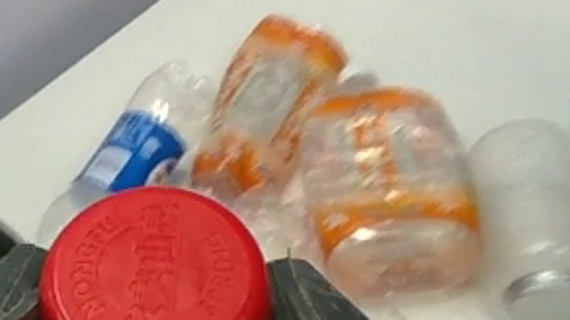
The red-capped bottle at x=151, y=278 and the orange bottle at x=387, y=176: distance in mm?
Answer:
468 mm.
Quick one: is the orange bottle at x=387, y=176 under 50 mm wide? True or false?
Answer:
False.
